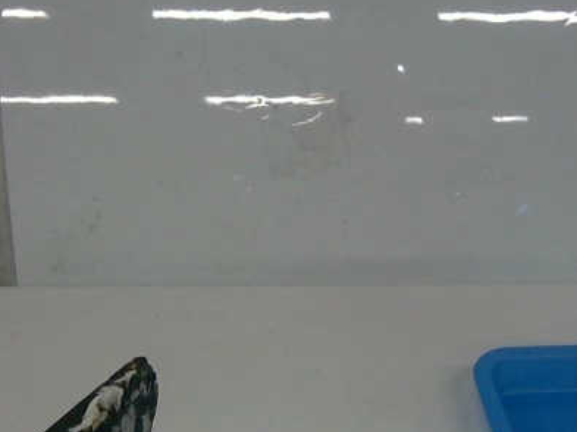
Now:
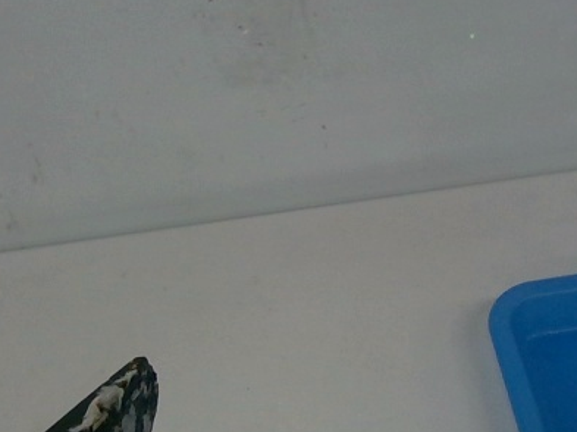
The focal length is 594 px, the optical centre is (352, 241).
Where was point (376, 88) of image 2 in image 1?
[391, 196]
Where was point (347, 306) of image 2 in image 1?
[352, 359]
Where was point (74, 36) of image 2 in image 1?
[159, 119]
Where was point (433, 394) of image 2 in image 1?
[424, 428]
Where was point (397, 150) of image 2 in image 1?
[400, 249]
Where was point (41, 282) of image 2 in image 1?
[80, 314]
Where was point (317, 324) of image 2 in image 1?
[326, 369]
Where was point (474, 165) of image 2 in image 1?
[462, 270]
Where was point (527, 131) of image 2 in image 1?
[507, 248]
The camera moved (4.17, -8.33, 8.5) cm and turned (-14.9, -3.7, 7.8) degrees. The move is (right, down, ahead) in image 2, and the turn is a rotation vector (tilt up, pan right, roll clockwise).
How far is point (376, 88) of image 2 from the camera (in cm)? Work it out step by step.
Match in image 1: (391, 196)
Lens distortion: small
With the camera's turn undone = (391, 196) rotated by (14.9, 3.7, -7.8) degrees = (415, 25)
Parallax in y = 25 - 88 = -63 px
Pixels from centre = 25 - 241 = -216 px
Depth = (focal length × move down - pixels from centre × move ahead) / parallax = (594 × (-8.33) - (-216) × 8.5) / (-63) = (-4948.02 - (-1836)) / (-63) = -3112.02 / (-63) = 49.4 cm
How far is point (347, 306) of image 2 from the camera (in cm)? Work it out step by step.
Match in image 1: (352, 359)
Lens distortion: small
With the camera's turn undone = (352, 359) rotated by (14.9, 3.7, -7.8) degrees = (396, 200)
Parallax in y = 200 - 306 = -106 px
Pixels from centre = 200 - 241 = -41 px
Depth = (focal length × move down - pixels from centre × move ahead) / parallax = (594 × (-8.33) - (-41) × 8.5) / (-106) = (-4948.02 - (-348.5)) / (-106) = -4599.52 / (-106) = 43.4 cm
